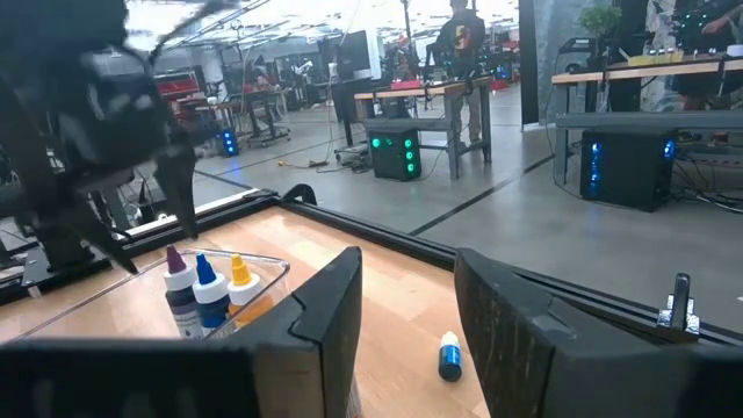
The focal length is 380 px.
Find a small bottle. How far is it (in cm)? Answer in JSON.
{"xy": [246, 286], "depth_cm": 30.3}
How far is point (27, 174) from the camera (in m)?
0.246
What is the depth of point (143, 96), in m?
0.258
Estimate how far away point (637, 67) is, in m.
2.216
